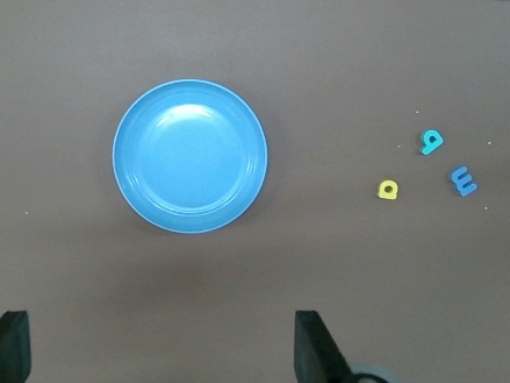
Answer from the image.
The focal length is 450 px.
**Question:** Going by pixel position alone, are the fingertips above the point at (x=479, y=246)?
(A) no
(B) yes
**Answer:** A

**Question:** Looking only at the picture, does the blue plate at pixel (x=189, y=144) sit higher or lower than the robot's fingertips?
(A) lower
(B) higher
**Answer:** B

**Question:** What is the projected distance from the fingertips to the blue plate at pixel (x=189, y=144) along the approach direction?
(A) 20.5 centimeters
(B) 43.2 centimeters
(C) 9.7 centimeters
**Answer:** B

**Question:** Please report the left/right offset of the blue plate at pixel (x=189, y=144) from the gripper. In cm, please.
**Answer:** Right: 0.7 centimeters.

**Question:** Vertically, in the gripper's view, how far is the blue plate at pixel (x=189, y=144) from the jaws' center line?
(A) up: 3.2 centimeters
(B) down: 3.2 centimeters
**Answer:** A

